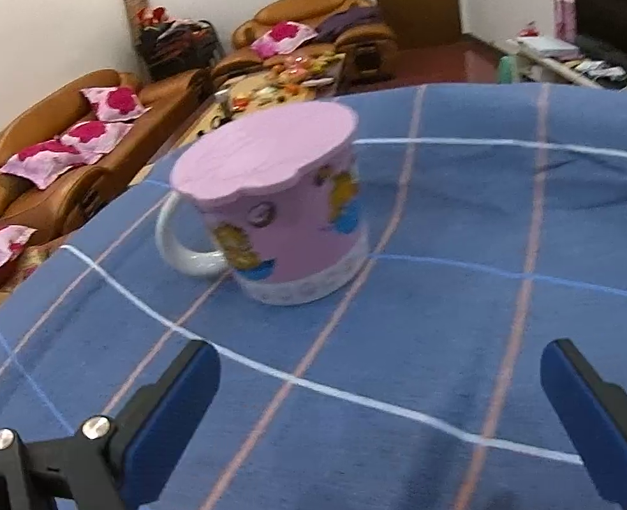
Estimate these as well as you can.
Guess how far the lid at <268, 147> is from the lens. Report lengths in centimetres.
18.6 centimetres
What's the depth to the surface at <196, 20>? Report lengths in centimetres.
351.5 centimetres
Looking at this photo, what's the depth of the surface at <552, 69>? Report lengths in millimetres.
1418 millimetres
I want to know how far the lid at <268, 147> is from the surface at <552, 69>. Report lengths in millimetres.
1844 millimetres
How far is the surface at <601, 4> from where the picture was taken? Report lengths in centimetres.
109.1 centimetres
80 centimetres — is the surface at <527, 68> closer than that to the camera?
No
